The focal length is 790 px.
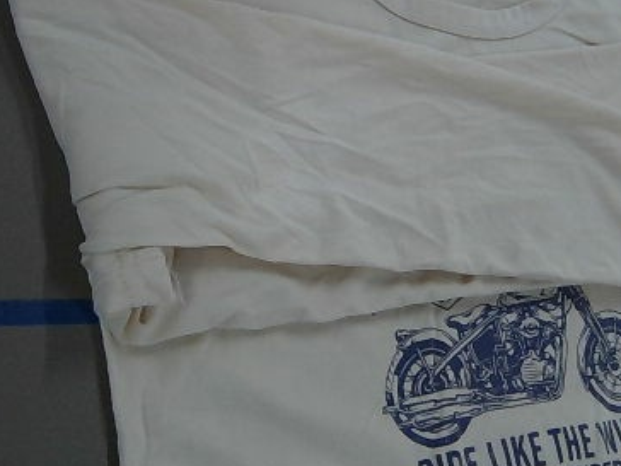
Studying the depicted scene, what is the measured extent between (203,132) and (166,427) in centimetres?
12.8

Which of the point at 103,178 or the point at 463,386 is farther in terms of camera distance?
the point at 463,386

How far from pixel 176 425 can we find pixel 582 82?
31.5 centimetres

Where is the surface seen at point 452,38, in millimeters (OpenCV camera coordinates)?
(80, -110, 441)

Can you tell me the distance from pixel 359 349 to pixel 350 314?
0.017m

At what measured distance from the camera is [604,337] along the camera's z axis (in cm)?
45.1

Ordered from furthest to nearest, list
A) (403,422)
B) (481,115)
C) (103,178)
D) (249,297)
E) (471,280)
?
(481,115), (471,280), (403,422), (249,297), (103,178)

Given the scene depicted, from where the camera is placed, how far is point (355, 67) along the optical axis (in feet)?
1.334

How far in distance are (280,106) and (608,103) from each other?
22.3cm

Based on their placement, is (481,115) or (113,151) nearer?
(113,151)

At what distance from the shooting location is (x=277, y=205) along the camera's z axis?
364mm

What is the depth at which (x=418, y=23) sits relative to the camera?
432mm

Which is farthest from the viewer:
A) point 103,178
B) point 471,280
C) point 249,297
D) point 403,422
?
point 471,280

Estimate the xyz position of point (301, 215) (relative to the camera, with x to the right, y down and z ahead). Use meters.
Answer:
(-0.004, -0.008, 0.368)

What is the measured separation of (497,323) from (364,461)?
0.105 metres

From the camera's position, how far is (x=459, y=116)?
1.405ft

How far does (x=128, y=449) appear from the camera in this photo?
0.325m

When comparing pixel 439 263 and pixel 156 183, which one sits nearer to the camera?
pixel 156 183

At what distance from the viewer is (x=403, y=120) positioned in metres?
0.411

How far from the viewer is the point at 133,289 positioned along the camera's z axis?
0.314 m

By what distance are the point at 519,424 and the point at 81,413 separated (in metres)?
0.219

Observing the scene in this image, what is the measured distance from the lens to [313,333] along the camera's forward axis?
1.216 ft

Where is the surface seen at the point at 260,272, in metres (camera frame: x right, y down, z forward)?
(-0.023, 0.017, 0.358)
